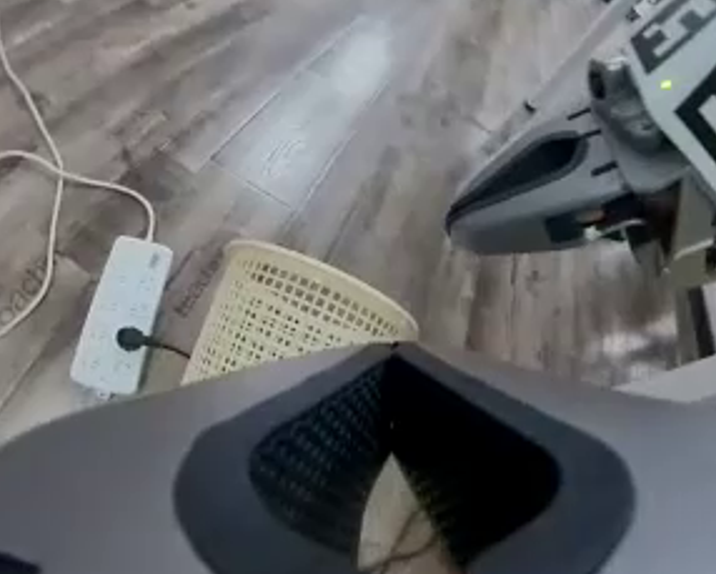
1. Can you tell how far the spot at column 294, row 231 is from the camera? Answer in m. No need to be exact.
0.70m
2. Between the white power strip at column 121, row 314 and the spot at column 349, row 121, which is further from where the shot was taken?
the spot at column 349, row 121
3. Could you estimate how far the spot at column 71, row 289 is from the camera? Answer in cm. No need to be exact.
53cm
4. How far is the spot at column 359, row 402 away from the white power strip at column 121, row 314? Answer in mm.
534mm
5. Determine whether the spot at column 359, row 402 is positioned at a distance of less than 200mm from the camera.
yep
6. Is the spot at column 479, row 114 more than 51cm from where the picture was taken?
yep
